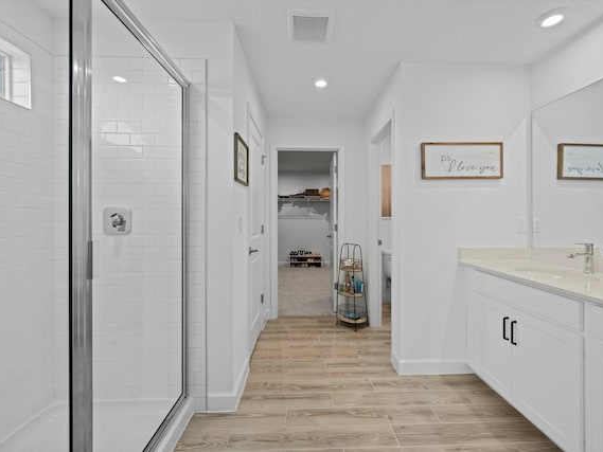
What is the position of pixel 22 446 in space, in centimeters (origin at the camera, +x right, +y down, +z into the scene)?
(-99, 78, 129)

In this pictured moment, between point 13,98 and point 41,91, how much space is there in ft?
0.31

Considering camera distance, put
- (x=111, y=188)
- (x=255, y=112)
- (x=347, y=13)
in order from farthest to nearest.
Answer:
1. (x=255, y=112)
2. (x=347, y=13)
3. (x=111, y=188)

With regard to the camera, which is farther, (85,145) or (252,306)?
(252,306)

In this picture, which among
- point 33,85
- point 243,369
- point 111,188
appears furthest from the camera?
point 243,369

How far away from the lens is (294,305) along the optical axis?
4845 mm

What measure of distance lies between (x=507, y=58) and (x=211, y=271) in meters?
2.61

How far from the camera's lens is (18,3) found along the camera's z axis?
1144 mm

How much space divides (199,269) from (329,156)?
202 inches

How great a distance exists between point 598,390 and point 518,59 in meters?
2.29

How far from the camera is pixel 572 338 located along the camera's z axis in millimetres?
1590

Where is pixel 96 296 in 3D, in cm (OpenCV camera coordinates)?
(-77, 27, 137)

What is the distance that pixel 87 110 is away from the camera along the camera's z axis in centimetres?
126

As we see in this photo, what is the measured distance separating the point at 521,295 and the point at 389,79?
78.7 inches

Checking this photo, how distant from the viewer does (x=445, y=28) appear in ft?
7.21

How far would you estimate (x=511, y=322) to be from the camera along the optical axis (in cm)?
208

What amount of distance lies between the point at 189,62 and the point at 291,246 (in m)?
6.78

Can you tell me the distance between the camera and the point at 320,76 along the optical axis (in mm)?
2981

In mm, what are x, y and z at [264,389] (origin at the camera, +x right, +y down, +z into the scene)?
(-258, 1145, 2497)

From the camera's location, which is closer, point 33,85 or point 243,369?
point 33,85

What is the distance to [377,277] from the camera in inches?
156

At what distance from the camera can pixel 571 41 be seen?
7.56ft

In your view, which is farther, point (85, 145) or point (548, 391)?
point (548, 391)
